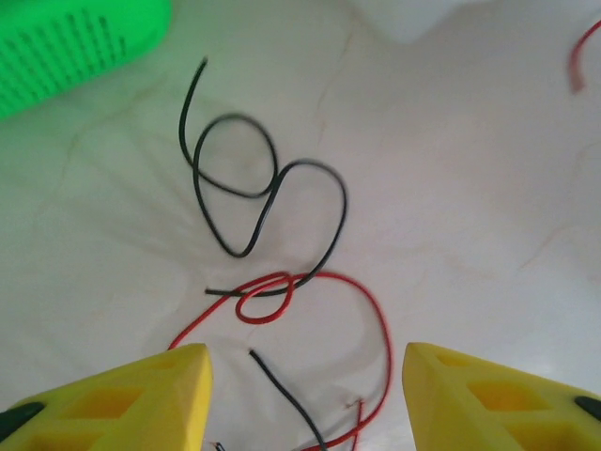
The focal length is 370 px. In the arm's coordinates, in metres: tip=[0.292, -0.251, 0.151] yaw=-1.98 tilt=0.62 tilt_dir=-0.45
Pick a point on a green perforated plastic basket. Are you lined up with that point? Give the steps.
Green perforated plastic basket: pixel (57, 42)
Going straight down, the gripper lands at: (301, 320)
Error right in the image ≈ -0.117 m
Error up in the image ≈ 0.138 m
Image right, in the arm's axes = (cos(yaw), sin(yaw)) = (cos(-1.98), sin(-1.98)) = (-0.398, -0.917)
Image up, in the arm's axes = (-sin(yaw), cos(yaw)) = (0.917, -0.398)
Move = error right × image right + error up × image up = -0.117 × (-0.398, -0.917) + 0.138 × (0.917, -0.398) = (0.173, 0.052) m
Goal = tip + move = (0.292, -0.251) + (0.173, 0.052) = (0.465, -0.199) m
Distance to move = √(0.173² + 0.052²) = 0.181 m
Lined up (within 0.02 m)? 0.181 ≥ 0.02, so no
